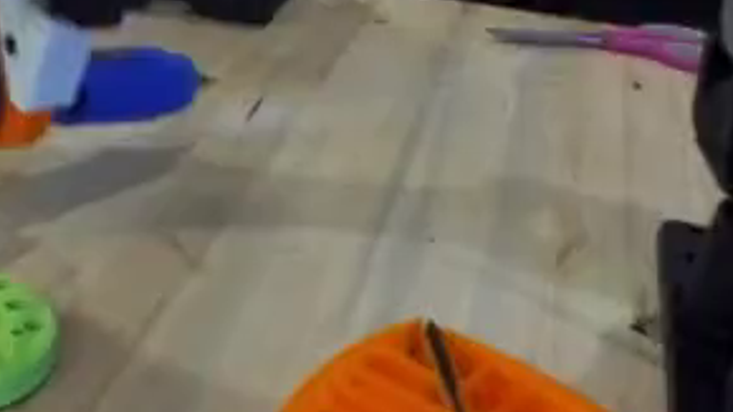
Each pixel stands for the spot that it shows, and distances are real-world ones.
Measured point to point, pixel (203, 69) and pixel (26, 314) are 14.7 inches apart.
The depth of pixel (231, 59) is 30.2 inches.
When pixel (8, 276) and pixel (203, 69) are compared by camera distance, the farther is pixel (203, 69).
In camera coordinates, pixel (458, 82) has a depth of 30.8 inches.
